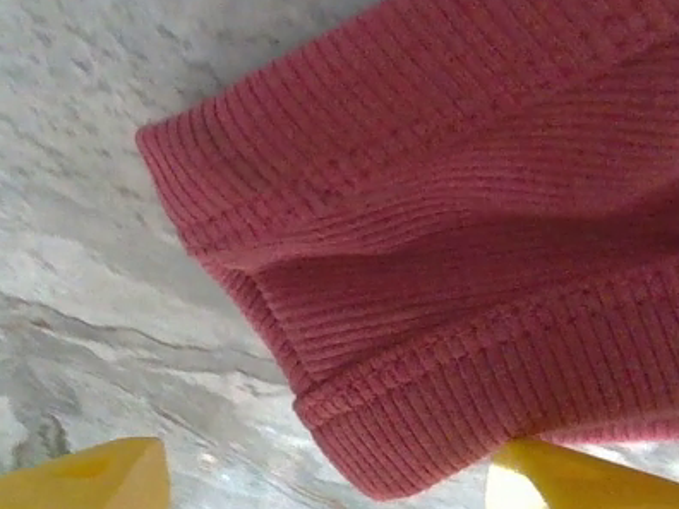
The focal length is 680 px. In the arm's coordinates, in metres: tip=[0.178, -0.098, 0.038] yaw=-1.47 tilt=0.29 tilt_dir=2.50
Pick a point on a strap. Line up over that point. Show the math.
Strap: pixel (395, 444)
Spot straight below the gripper: (340, 411)
Offset right in the picture ≈ 0.009 m
Offset up in the picture ≈ -0.004 m
Picture right, in the arm's axes = (cos(yaw), sin(yaw)) = (cos(-1.47), sin(-1.47)) = (0.101, -0.995)
Picture up, in the arm's axes = (-sin(yaw), cos(yaw)) = (0.995, 0.101)
Move = offset right × picture right + offset up × picture up = 0.009 × (0.101, -0.995) + (-0.004) × (0.995, 0.101) = (-0.003, -0.009) m
New position = tip + move = (0.178, -0.098) + (-0.003, -0.009) = (0.175, -0.107) m
Length of the move = √((-0.003)² + (-0.009)²) = 0.009 m
Lined up before moving (within 0.02 m)? 0.009 < 0.02, so yes
